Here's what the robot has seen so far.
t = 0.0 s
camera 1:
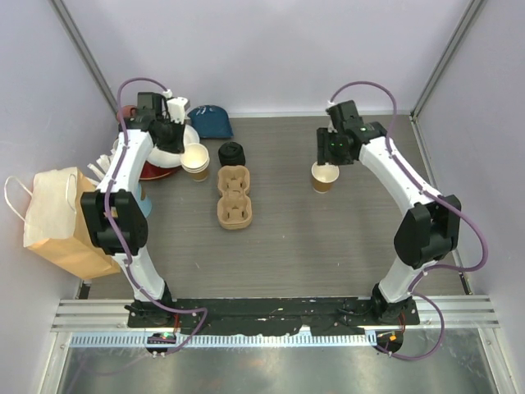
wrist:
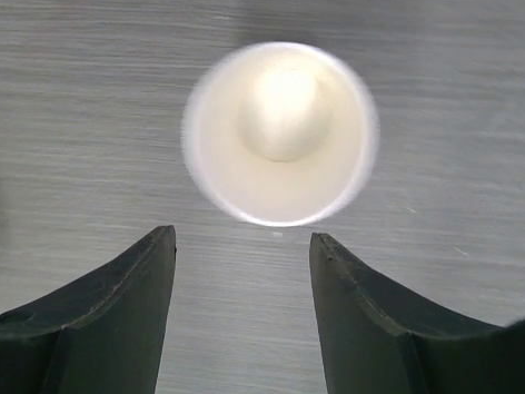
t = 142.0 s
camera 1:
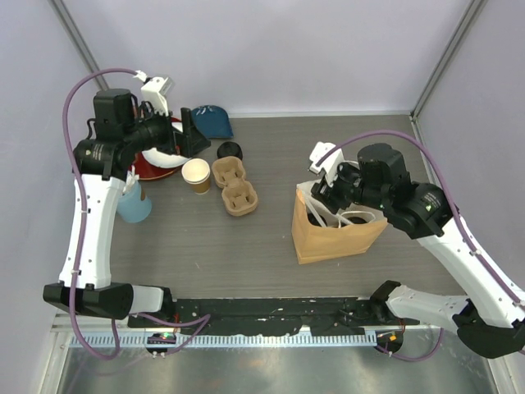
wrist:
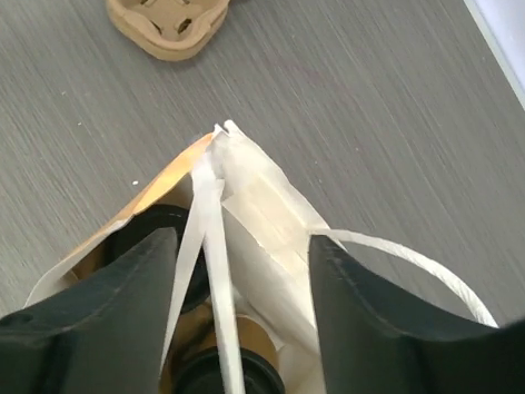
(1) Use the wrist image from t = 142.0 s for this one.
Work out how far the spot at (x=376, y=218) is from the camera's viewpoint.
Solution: Approx. 53 cm.
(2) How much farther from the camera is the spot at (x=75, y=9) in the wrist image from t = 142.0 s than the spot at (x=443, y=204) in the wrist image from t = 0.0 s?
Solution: 13 cm.
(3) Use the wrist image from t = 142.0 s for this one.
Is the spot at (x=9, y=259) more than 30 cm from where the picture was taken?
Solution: Yes.
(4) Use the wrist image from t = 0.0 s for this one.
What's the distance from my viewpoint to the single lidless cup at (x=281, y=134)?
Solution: Approx. 30 cm.
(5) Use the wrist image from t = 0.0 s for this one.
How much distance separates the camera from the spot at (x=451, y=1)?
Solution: Approx. 27 cm.
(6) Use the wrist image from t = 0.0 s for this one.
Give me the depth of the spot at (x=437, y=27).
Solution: Approx. 27 cm.
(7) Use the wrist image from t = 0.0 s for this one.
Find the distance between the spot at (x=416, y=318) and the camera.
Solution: Approx. 8 cm.
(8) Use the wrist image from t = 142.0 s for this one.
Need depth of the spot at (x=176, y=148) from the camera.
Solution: Approx. 46 cm.
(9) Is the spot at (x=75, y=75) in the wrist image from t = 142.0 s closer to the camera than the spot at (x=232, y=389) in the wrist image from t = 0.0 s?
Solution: No.
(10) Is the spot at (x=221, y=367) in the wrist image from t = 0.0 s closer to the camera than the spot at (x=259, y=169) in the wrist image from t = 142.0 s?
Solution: No.
